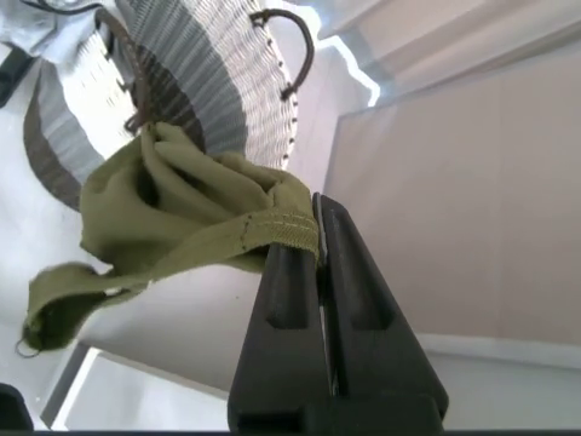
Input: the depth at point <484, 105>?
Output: 44.6 in.
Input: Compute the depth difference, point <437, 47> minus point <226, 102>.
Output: 20.9 in.
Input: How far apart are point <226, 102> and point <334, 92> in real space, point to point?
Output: 31.4 in.
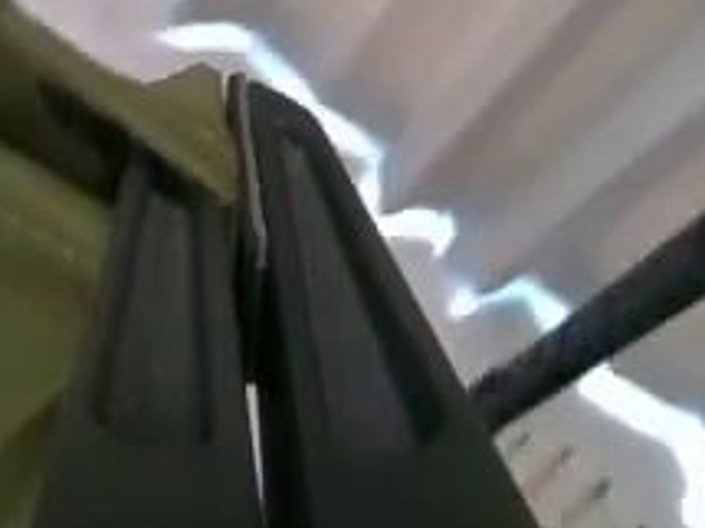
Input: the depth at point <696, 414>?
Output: 63.6 in.
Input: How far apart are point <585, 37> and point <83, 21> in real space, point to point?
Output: 27.0 in.
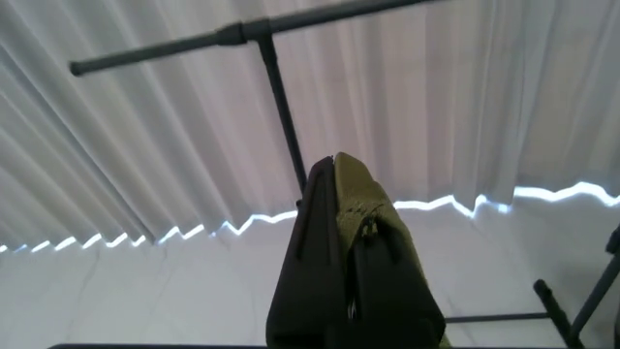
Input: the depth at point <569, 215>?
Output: 55.4 in.
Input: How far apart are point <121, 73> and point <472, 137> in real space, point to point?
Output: 57.8 in.
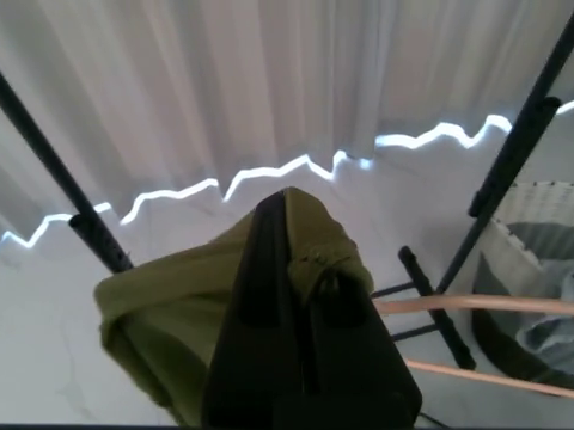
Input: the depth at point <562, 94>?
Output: 64.3 in.
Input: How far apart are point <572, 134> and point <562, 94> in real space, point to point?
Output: 6.4 in.
